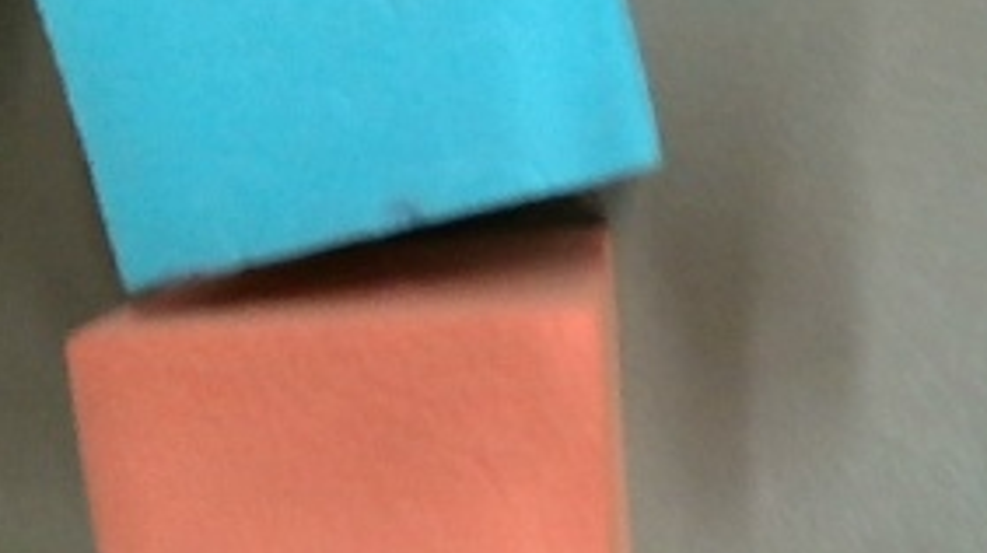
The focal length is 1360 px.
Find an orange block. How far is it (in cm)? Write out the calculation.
Position in the image: (355, 453)
Opposite edges: (101, 542), (625, 514)
Apparent size = √((625 - 101)² + (542 - 514)²) = 525 px
True size ≈ 5.6 cm
Depth = focal length · true size / apparent size = 1360 · 5.6 / 525 = 14.5 cm
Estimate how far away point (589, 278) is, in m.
0.156
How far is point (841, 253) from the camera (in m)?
0.204
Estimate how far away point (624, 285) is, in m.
0.206
